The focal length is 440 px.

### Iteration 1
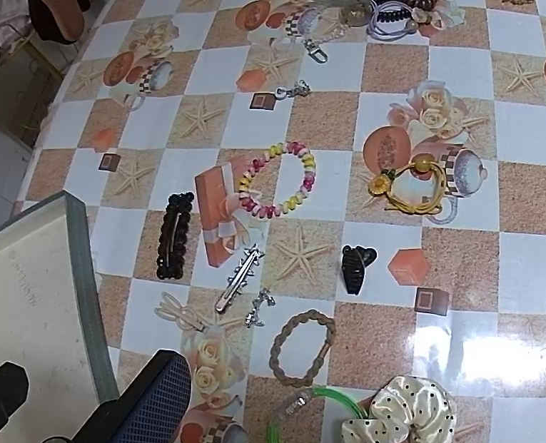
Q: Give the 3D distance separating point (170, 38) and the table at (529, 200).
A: about 43.7 cm

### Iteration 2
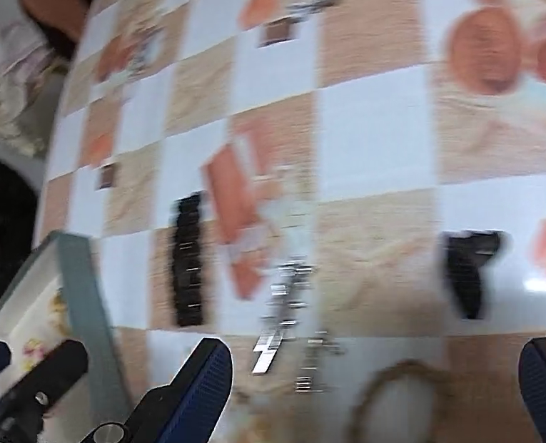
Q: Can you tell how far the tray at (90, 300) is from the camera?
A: about 30.9 cm
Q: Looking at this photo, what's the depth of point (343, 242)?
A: about 20.7 cm
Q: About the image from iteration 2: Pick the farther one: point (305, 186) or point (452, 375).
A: point (305, 186)

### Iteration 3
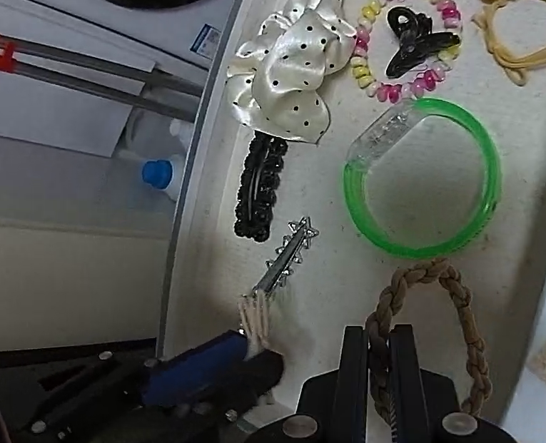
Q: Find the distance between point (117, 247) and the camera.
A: about 70.8 cm
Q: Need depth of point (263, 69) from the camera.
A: about 20.0 cm
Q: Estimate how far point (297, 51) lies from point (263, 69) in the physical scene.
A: about 1.8 cm
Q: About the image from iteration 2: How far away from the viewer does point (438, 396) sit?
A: about 16.6 cm
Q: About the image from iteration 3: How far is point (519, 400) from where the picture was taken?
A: about 16.6 cm
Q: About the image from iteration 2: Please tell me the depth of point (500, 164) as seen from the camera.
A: about 16.9 cm
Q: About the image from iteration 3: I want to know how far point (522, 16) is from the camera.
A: about 17.1 cm
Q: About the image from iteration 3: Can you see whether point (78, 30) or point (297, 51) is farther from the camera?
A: point (78, 30)
